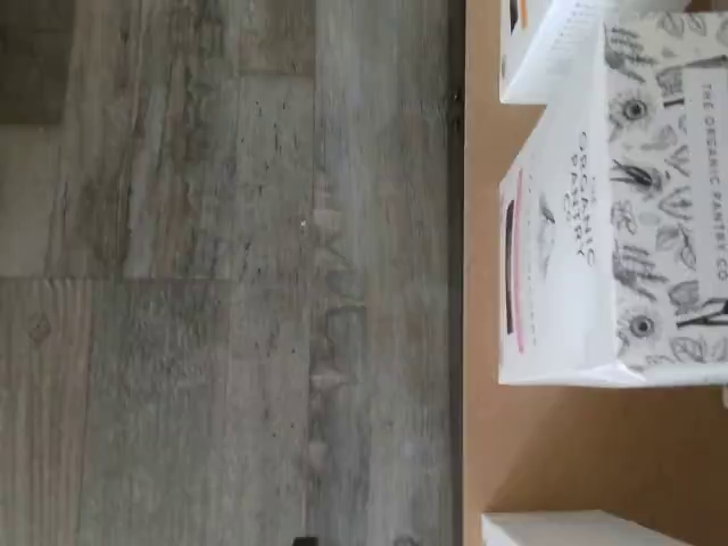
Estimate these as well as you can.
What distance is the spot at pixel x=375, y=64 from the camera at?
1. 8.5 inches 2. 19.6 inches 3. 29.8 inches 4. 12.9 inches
2. 19.6 inches
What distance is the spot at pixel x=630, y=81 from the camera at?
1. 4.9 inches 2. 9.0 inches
2. 9.0 inches
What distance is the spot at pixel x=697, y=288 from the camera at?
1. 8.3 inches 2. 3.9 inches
1. 8.3 inches
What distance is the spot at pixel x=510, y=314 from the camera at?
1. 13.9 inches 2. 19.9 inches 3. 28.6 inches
1. 13.9 inches
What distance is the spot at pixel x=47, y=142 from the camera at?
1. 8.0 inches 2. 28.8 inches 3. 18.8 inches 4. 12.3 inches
3. 18.8 inches
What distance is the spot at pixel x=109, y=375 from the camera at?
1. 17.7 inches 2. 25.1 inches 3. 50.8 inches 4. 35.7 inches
1. 17.7 inches
